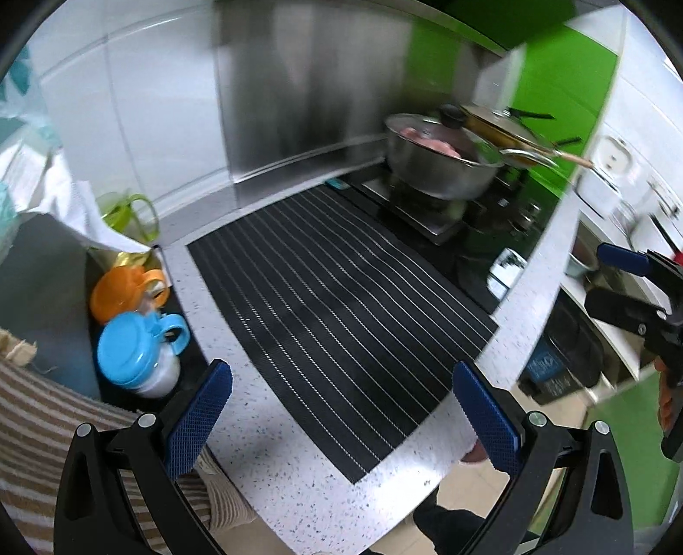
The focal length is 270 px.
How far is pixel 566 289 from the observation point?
0.914 meters

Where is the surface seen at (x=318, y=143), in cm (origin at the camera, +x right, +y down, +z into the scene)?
(-4.8, -28.6, 51.7)

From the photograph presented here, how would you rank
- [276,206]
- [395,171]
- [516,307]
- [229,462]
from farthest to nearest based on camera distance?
1. [276,206]
2. [395,171]
3. [516,307]
4. [229,462]

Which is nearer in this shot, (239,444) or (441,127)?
(239,444)

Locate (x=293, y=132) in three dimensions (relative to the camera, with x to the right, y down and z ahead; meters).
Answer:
(-0.093, -0.285, 0.463)

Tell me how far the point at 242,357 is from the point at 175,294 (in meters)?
0.155

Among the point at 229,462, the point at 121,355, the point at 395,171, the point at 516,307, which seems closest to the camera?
the point at 121,355

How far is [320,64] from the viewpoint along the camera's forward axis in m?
0.383

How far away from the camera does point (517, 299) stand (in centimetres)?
39.0

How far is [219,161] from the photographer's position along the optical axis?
41.2cm

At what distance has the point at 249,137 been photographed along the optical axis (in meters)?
0.414

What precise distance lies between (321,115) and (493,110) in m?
0.627

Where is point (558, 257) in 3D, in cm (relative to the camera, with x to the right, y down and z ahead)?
(52.0, -5.5, 48.3)

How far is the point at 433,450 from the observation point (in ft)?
0.794

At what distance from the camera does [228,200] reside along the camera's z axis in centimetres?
45.4

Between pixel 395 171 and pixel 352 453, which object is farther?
pixel 395 171

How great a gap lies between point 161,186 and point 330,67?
0.382m

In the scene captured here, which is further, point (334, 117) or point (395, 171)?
point (334, 117)

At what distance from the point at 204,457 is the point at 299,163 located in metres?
0.522

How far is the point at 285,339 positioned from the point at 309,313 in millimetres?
48

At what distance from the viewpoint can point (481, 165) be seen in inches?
13.78

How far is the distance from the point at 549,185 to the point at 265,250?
3.282 feet

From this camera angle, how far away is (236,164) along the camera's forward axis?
43.6 cm
